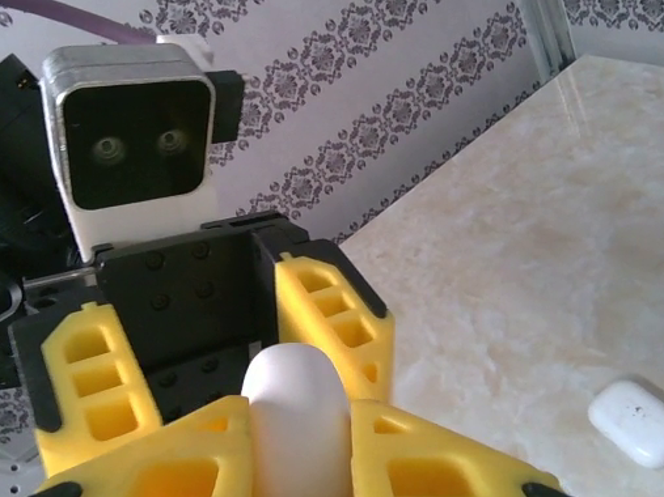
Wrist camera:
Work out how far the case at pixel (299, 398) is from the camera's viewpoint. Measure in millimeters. 88 mm
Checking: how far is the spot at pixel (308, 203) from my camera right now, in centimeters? 74.7 cm
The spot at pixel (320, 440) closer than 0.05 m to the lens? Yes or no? No
